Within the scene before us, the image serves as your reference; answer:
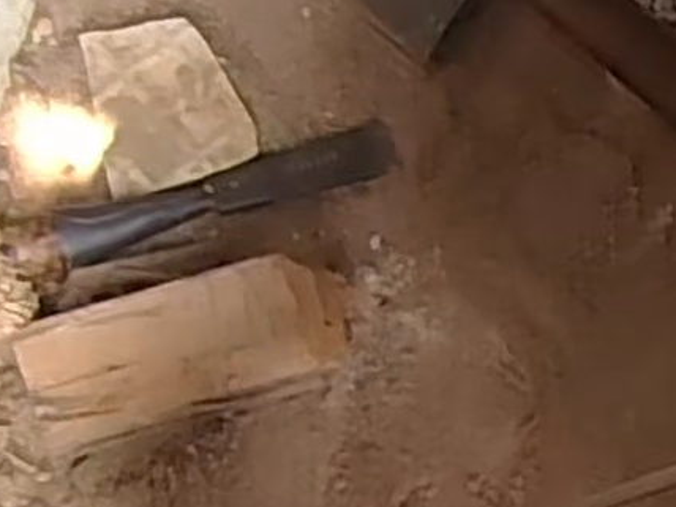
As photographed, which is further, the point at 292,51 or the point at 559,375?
the point at 292,51

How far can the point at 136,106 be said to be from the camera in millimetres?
566

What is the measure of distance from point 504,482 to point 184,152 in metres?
0.211

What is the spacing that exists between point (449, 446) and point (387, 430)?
1.13 inches

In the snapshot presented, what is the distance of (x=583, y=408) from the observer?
1.667ft

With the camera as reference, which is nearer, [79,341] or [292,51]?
[79,341]

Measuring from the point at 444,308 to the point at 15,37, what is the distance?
0.242m

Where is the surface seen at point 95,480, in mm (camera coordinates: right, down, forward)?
(-105, 99, 525)

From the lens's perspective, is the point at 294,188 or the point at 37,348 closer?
the point at 37,348

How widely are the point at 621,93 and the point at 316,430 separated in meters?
0.212

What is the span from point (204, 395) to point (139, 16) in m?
0.192

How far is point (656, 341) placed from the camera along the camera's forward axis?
510 mm

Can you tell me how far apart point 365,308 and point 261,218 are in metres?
0.064

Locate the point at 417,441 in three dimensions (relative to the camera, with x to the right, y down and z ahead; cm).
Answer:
(3.5, 8.3, 52.2)

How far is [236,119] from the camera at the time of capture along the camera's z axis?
0.565 metres

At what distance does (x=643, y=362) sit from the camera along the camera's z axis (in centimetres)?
50.8

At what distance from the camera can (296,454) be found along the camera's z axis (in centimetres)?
52.7

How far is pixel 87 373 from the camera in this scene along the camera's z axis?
0.514 m

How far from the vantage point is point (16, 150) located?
0.569 metres

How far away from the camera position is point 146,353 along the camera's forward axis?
1.679ft

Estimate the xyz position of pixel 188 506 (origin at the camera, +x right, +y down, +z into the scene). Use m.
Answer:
(-0.065, 0.111, 0.523)
